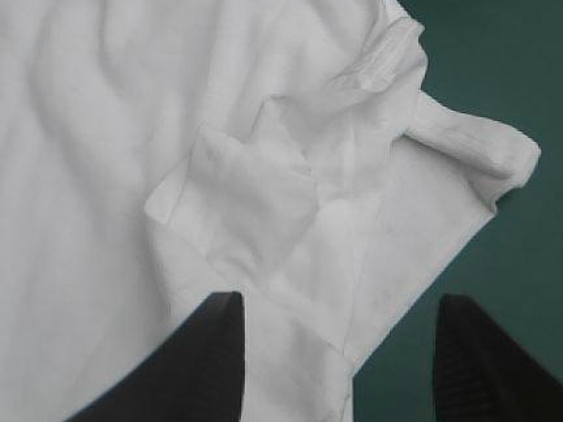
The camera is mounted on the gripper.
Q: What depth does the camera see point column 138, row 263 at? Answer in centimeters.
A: 31.2
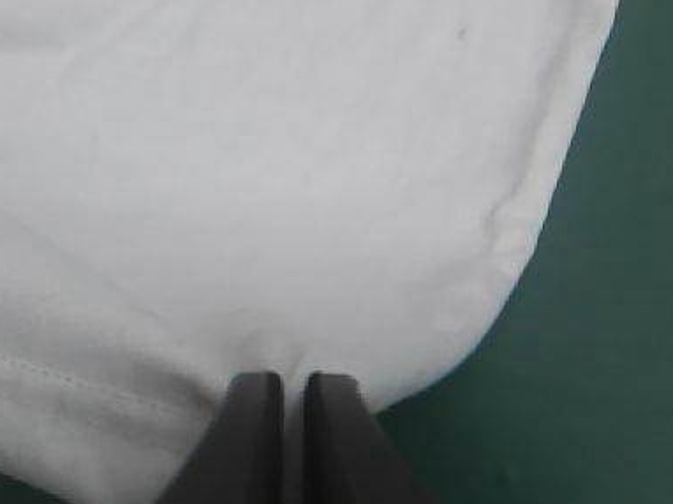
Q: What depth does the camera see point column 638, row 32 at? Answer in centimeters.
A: 27.2
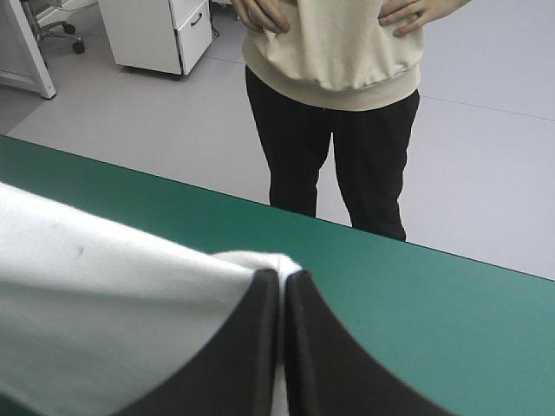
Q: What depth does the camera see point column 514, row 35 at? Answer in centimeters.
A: 256.3
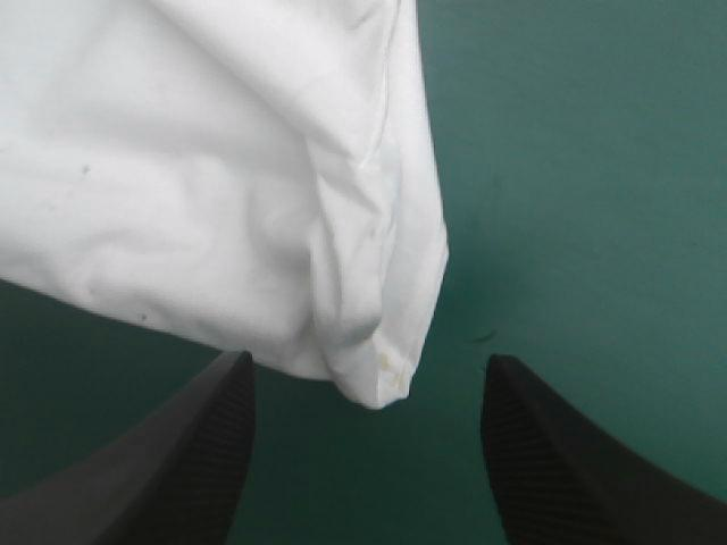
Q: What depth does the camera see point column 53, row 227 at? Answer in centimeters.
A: 17.2
